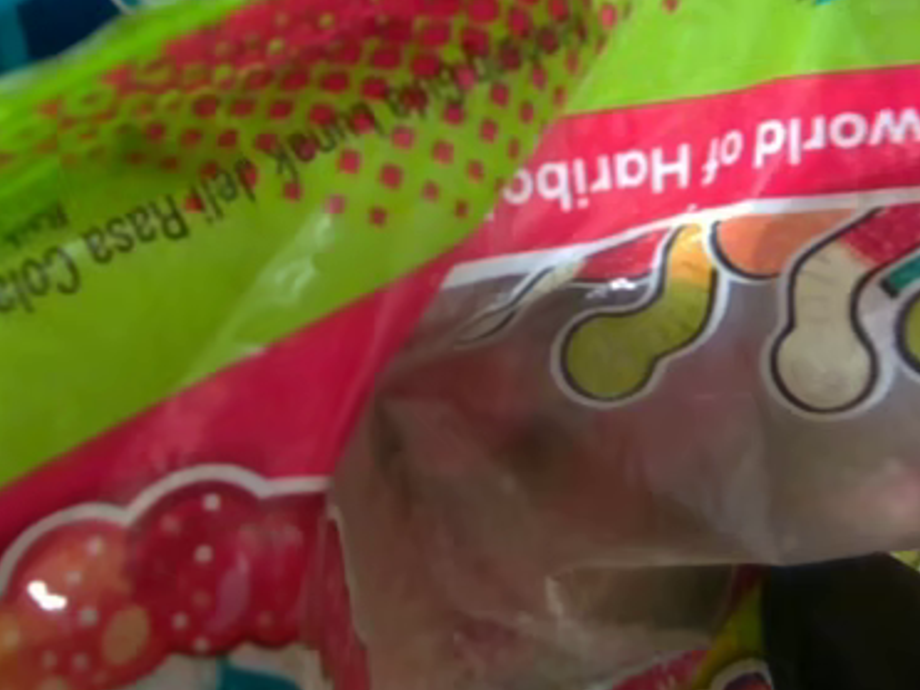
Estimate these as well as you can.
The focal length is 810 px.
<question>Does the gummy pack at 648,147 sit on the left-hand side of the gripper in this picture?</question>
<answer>no</answer>
